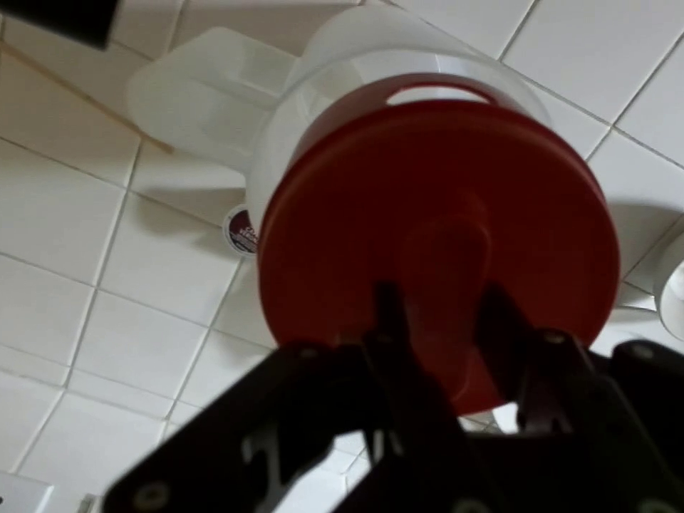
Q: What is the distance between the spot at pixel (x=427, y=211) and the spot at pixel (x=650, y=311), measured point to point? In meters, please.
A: 0.444 m or so.
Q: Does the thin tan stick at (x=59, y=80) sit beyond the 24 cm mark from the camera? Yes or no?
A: yes
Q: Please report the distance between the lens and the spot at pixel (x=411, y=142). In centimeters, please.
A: The camera is 14.3 cm from the spot at pixel (x=411, y=142).
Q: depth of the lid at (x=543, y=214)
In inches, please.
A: I'd say 6.0 in.
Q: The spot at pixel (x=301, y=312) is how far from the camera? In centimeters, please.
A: It's about 17.4 cm away.
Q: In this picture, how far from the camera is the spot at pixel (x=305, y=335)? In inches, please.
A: About 7.1 in from the camera.
